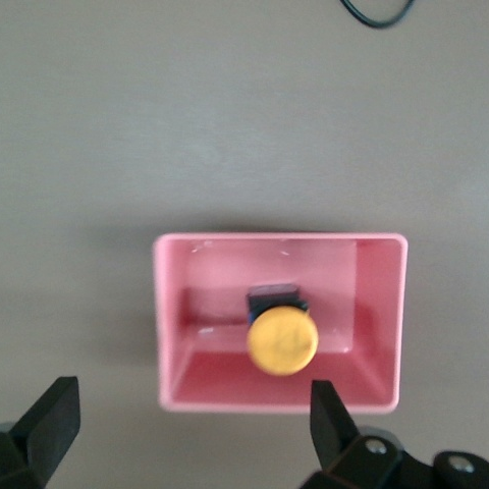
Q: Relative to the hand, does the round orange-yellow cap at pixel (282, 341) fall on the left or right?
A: right
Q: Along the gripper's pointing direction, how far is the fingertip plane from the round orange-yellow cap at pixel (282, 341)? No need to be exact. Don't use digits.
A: sixty millimetres
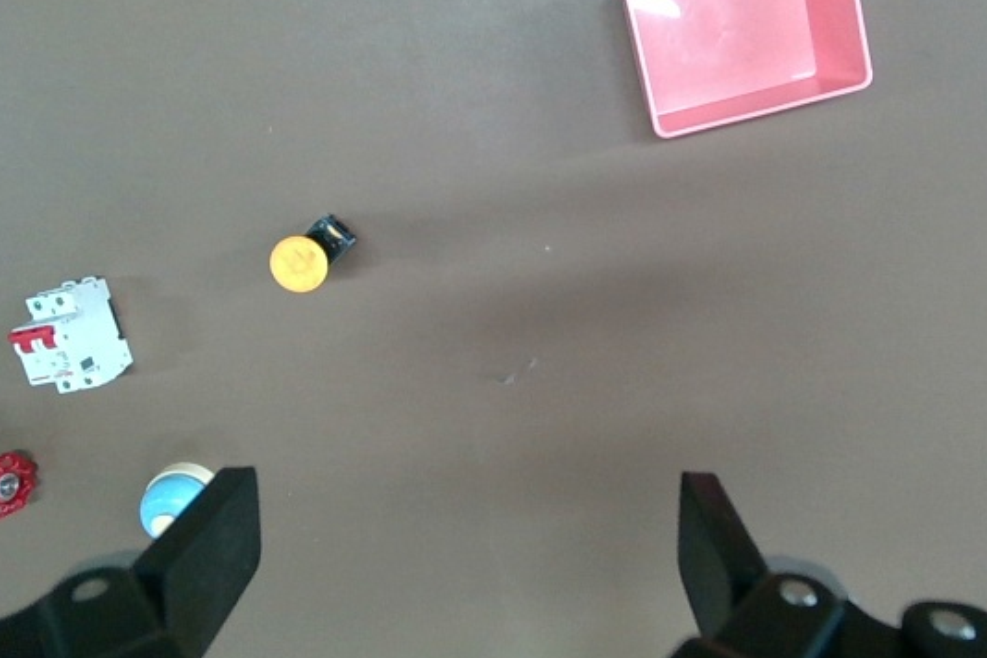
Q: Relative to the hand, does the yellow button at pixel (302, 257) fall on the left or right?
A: left
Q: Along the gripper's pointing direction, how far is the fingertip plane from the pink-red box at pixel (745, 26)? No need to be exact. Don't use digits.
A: three hundred seventy-six millimetres
